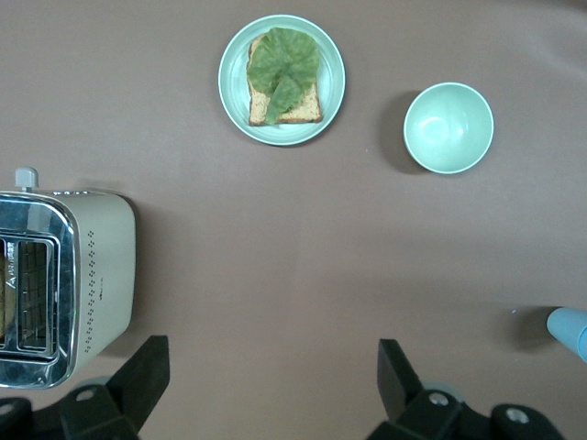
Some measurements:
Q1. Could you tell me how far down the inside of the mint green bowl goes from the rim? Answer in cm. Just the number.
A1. 4.0

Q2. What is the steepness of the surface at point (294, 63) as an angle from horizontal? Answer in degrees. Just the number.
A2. 6

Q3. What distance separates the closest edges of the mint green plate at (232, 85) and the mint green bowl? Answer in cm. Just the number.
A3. 10.2

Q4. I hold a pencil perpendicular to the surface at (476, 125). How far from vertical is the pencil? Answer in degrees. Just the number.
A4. 56

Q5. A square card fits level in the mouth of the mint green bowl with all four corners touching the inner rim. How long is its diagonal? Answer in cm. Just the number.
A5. 12.4

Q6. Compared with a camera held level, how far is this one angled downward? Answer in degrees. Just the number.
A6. 85

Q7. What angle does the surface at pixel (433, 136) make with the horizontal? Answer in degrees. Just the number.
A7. 2

